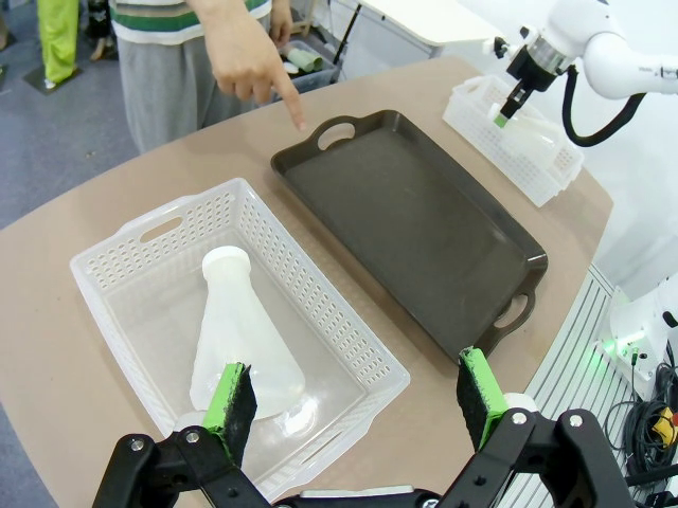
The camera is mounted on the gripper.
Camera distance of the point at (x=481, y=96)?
81.7 cm
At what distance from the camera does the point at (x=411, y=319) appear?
47.3 cm
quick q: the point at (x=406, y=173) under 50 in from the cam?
Yes
